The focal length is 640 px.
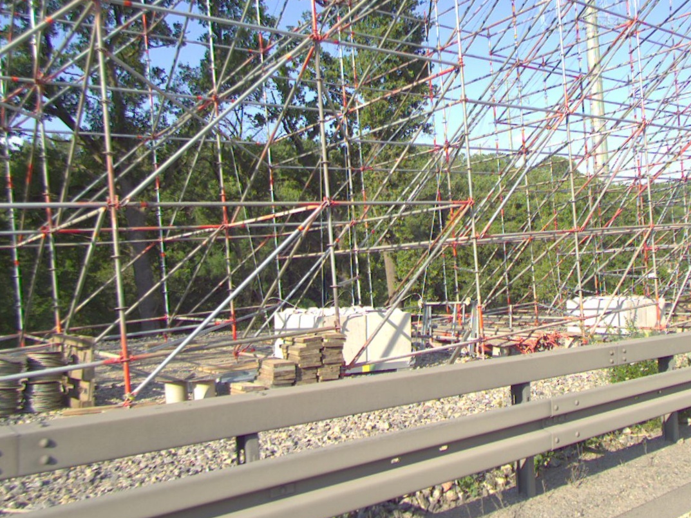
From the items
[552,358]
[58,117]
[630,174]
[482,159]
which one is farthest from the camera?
[58,117]

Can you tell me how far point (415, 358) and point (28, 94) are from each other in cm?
685

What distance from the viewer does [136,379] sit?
958 cm

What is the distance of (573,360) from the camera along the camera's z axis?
10234mm

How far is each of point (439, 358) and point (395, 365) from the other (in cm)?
149

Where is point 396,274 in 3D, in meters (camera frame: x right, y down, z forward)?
(2.48, 0.73, 30.28)

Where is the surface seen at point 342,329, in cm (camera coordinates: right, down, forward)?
(-2, 98, 920)

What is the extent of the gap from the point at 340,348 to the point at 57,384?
3846 millimetres

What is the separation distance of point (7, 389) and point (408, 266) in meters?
21.9

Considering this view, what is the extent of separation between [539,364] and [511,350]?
150cm

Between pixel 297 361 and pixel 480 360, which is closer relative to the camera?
pixel 297 361

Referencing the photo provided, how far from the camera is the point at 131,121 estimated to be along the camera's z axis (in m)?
28.2

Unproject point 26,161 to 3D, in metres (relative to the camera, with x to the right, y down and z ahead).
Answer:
(-14.41, -4.27, 30.10)

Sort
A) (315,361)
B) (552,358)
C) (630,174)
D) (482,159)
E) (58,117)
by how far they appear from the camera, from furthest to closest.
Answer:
(58,117), (630,174), (482,159), (552,358), (315,361)

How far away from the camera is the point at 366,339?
30.8ft

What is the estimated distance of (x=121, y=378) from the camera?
9.64 meters

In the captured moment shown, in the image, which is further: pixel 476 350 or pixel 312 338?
pixel 476 350

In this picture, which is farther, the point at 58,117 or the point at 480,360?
the point at 58,117

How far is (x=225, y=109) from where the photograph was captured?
717 centimetres

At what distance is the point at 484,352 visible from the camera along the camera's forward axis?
37.5 ft

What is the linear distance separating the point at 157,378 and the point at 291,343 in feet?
9.77

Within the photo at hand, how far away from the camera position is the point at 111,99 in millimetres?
6571

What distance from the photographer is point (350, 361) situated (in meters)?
9.01
